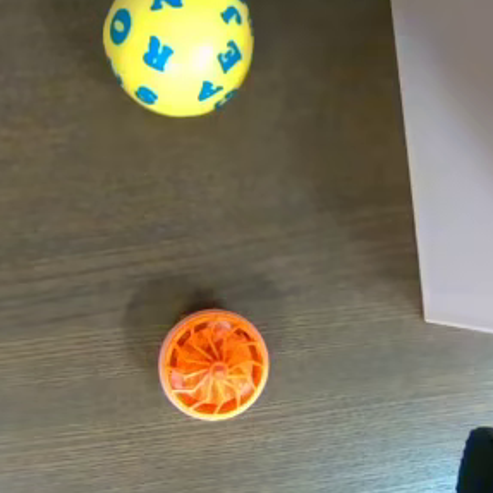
Prompt: the orange ridged disc, width
Response: 2 in

